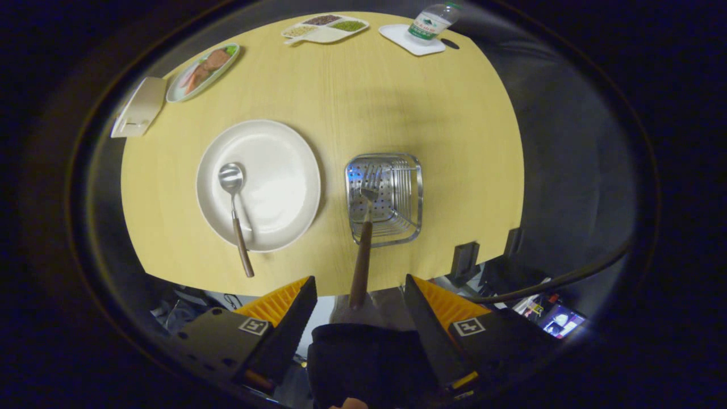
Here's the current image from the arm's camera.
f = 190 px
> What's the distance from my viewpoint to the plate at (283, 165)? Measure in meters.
Roughly 0.242 meters.
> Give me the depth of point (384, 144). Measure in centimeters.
Roughly 26.6 centimeters.
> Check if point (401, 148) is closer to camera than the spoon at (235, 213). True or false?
False.
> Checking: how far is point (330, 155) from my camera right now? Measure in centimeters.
Roughly 25.7 centimeters.
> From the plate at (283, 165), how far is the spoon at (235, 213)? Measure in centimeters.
Roughly 10.9 centimeters.
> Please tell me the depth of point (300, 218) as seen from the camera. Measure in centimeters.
Roughly 25.3 centimeters.
